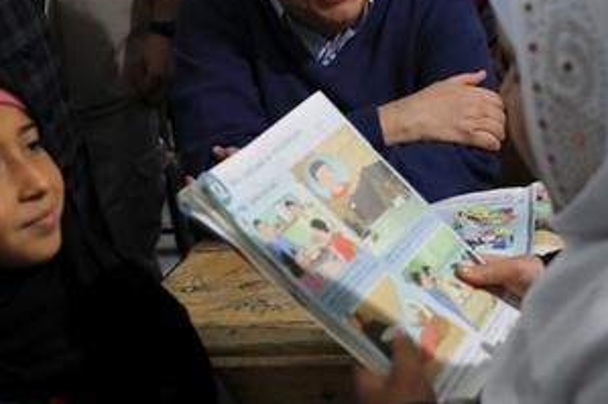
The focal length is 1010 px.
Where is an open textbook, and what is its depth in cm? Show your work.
Pixel: (354, 244)
Edge pixels: (240, 151), (489, 354)
Span in the image = sqrt((489 - 240)^2 + (354 - 151)^2) = 321 px
Actual span ≈ 31.3 cm
Distance from the camera = focal length * actual span / span in the image = 1010 * 31.3 / 321 = 98.5 cm
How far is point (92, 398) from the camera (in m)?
1.093
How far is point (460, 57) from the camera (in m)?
1.434
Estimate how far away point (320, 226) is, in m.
0.995
